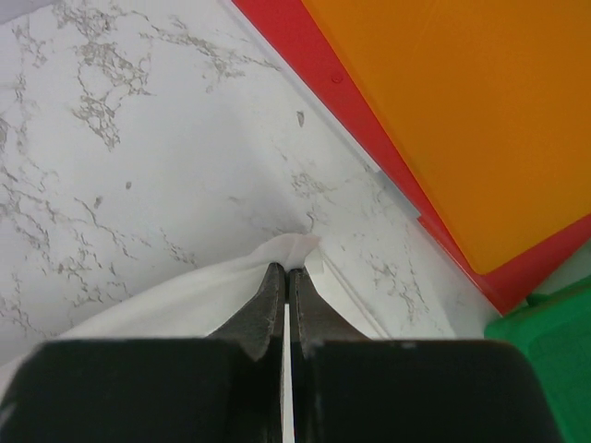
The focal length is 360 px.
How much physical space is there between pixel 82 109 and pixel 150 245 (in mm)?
124

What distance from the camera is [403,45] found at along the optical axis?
0.864 feet

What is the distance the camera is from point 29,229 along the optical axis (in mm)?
274

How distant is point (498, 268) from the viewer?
241 mm

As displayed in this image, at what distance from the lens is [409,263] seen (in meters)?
0.262

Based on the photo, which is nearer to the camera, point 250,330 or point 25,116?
point 250,330

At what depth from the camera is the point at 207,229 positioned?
0.883ft

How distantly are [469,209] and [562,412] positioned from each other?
15.4cm

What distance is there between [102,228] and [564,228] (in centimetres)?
33.0

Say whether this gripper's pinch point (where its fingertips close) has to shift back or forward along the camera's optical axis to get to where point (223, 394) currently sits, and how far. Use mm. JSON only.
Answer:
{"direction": "back", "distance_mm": 115}

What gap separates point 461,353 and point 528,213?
257 mm

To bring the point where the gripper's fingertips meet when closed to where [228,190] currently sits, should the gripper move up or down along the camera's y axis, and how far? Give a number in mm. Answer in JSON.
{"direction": "up", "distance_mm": 45}

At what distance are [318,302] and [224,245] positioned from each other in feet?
0.576

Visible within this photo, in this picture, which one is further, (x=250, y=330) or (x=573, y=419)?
(x=573, y=419)

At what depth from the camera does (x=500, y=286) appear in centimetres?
24.0

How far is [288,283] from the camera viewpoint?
12.3 centimetres

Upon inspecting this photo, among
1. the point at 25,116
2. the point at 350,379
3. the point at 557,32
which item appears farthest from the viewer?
the point at 25,116

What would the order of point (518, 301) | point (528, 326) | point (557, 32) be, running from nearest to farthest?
point (528, 326) → point (518, 301) → point (557, 32)

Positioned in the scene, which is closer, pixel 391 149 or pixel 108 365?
pixel 108 365

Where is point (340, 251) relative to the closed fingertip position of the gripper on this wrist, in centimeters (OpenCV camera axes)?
(3.6, 0.1, 11.5)

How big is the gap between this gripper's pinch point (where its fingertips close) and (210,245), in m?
0.133

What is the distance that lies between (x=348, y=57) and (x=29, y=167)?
0.853 feet

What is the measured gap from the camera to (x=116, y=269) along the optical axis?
268 millimetres

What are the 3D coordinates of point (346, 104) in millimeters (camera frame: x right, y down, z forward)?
(38, -85, 261)

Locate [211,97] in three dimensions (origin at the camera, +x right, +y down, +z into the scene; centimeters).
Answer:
(-6.4, -9.8, 28.2)

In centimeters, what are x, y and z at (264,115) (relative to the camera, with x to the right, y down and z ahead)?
(-2.3, -8.2, 27.9)

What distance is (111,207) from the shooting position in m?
0.274
